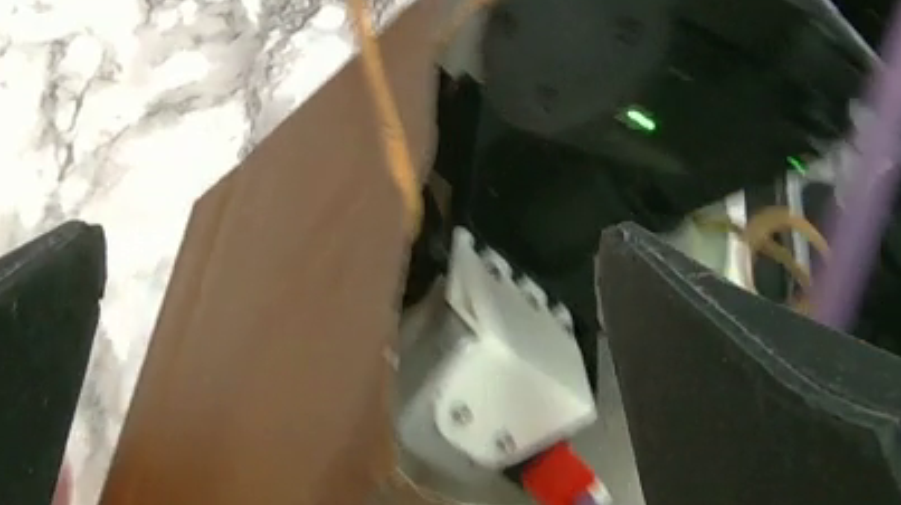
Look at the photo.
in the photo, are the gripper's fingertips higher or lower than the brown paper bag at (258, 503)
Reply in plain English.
The gripper's fingertips are higher in the photo.
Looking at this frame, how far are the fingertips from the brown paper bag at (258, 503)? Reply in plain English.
Distance is 147 mm.
